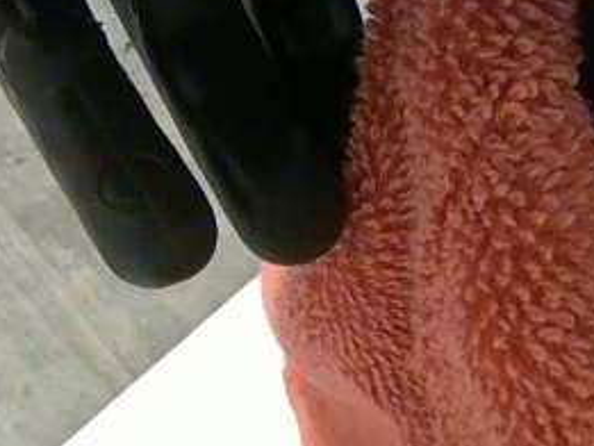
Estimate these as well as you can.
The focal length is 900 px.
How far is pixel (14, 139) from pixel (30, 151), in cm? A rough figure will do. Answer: 1 centimetre
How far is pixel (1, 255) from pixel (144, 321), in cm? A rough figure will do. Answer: 9 centimetres
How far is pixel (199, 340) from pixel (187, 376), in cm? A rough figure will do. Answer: 4 centimetres
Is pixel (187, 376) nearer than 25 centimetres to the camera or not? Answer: no
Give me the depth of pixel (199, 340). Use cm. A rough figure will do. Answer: 56 centimetres
